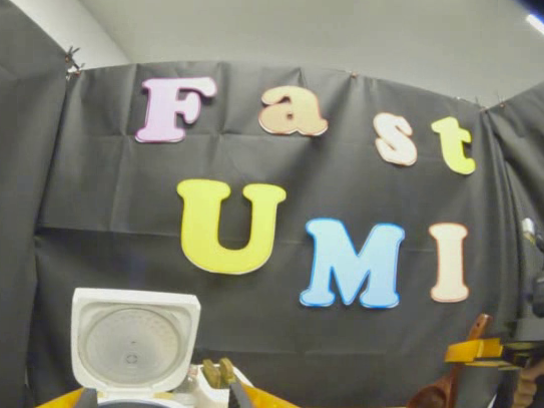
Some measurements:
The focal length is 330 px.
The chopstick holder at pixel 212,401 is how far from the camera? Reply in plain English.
Around 23.1 in.
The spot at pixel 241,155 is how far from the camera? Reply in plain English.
Around 45.1 in.
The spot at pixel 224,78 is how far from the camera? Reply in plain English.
Around 49.5 in.
